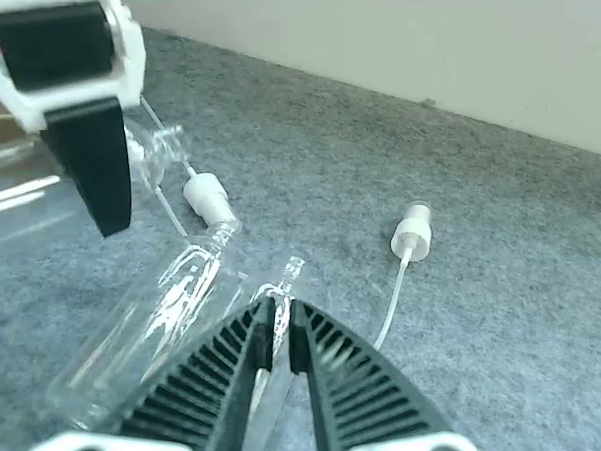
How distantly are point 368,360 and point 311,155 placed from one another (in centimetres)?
25.6

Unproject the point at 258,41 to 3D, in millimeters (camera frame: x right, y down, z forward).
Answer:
(-41, -179, 435)

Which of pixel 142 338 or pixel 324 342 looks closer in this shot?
pixel 324 342

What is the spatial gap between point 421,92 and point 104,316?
338 mm

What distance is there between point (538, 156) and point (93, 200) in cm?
36.5

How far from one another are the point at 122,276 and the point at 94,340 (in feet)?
0.127

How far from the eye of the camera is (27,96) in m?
0.137

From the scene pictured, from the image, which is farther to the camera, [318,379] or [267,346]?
[267,346]

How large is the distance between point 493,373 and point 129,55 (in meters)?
0.218

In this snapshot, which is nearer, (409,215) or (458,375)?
(458,375)

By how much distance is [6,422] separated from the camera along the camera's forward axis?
0.179 metres

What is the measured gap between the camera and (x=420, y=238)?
10.37 inches

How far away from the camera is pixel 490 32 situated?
372mm

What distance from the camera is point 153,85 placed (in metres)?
0.380

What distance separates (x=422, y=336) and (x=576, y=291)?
4.62 inches

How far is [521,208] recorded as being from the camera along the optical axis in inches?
13.04

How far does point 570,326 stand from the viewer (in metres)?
0.256

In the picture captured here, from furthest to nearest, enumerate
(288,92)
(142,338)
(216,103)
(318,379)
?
1. (288,92)
2. (216,103)
3. (142,338)
4. (318,379)

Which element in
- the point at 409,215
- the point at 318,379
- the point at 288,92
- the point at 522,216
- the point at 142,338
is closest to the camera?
the point at 318,379

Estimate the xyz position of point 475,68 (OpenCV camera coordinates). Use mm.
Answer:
(156, -140, 394)

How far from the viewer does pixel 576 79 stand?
375 millimetres

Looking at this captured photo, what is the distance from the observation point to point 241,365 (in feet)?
0.331

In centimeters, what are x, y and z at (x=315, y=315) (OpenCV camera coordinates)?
(0.4, 2.3, 11.5)
